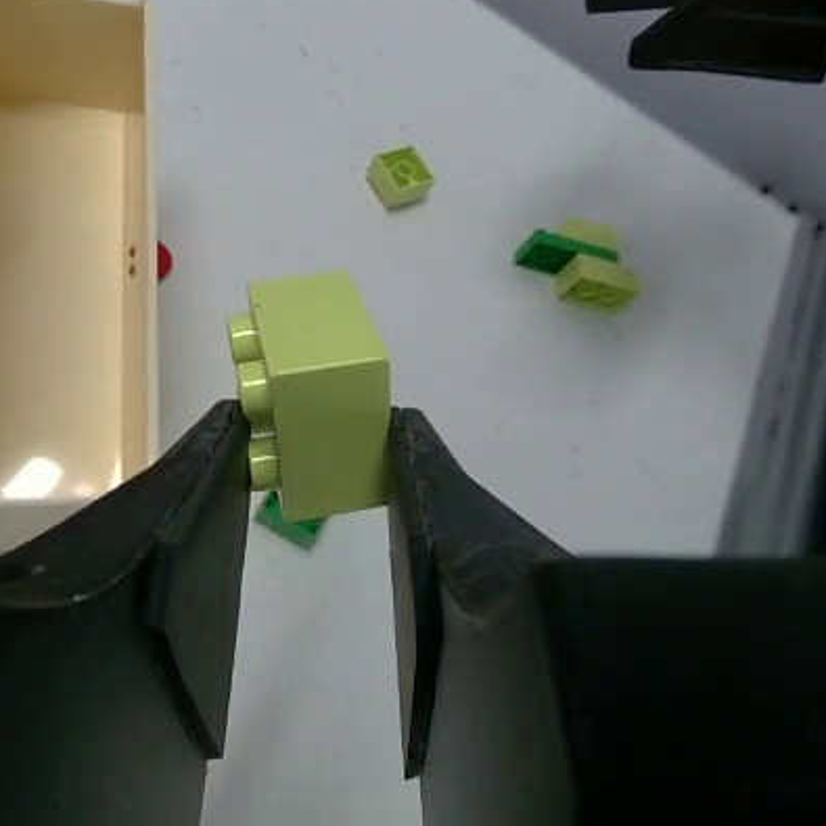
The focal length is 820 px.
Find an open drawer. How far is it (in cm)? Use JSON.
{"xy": [42, 241], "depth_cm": 36.5}
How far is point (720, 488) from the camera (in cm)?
53.4
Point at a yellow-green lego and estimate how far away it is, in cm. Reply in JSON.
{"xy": [316, 392], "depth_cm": 13.1}
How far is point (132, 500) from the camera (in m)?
0.097
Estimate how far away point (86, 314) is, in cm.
35.6
